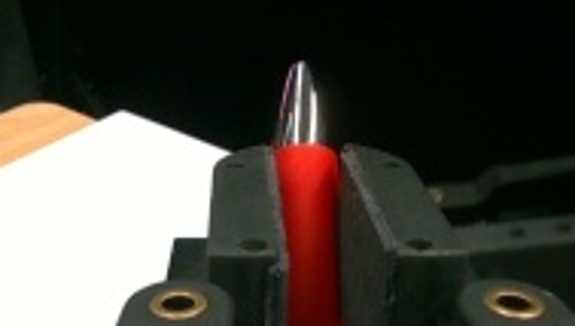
- Which one is less deep in the scene, the spot at 515,272 or the spot at 4,1?
1: the spot at 4,1 2: the spot at 515,272
- 2: the spot at 515,272
- Of the two, the spot at 77,266 and the spot at 238,28, which is closest to the camera?
1: the spot at 77,266 2: the spot at 238,28
- 1: the spot at 77,266
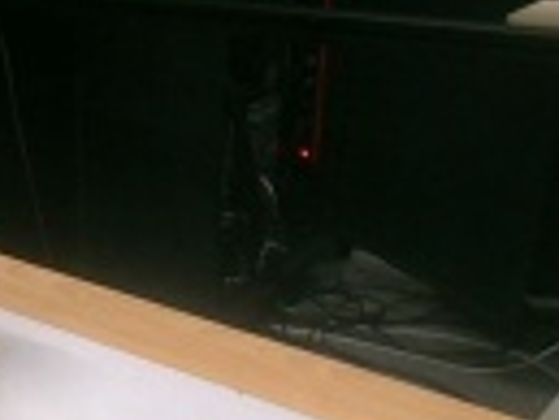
- Which one is less deep in the scene, the spot at 145,36 or the spot at 426,313?
1: the spot at 426,313 2: the spot at 145,36
- 2: the spot at 145,36
- Of the two, the spot at 75,339 and the spot at 483,145, which is closest to the camera?
1: the spot at 75,339 2: the spot at 483,145
- 1: the spot at 75,339
